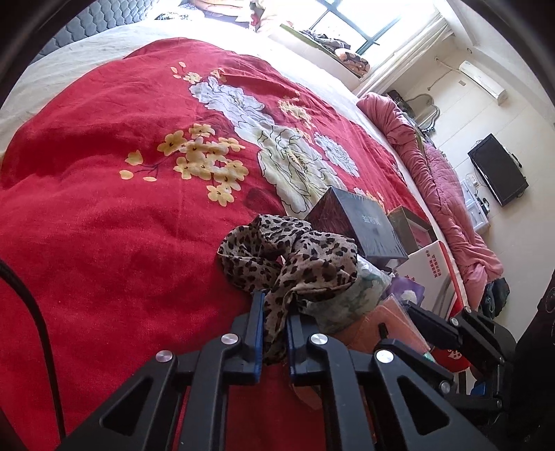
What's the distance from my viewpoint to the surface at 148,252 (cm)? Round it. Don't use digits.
eleven centimetres
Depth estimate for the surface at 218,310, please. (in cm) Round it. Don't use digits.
thirteen centimetres
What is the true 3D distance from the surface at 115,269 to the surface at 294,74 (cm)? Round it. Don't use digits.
eighty-three centimetres
